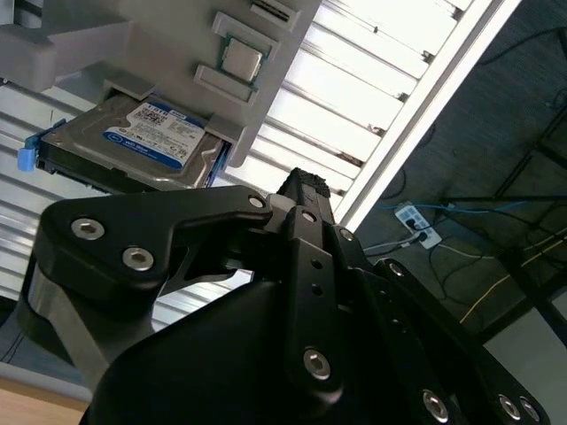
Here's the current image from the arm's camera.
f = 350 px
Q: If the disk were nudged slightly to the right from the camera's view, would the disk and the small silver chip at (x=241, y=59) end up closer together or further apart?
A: closer together
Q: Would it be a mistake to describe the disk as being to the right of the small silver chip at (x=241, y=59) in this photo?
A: yes
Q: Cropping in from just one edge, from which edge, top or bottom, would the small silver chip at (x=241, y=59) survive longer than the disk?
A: bottom
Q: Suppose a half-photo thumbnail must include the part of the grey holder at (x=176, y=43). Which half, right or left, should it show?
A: left
